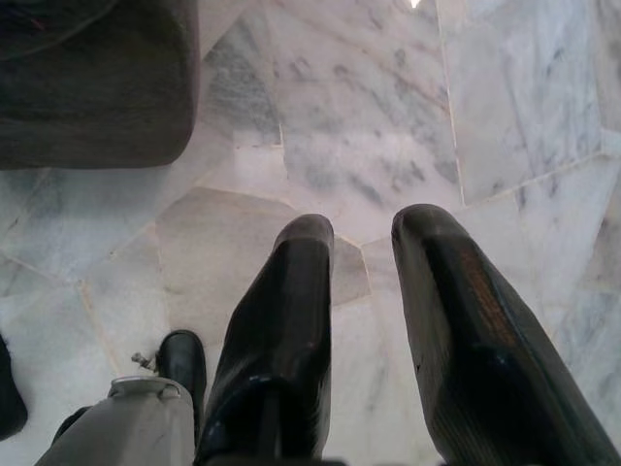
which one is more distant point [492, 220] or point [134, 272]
point [492, 220]
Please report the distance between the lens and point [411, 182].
72.0 cm
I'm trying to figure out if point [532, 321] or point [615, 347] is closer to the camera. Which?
point [532, 321]
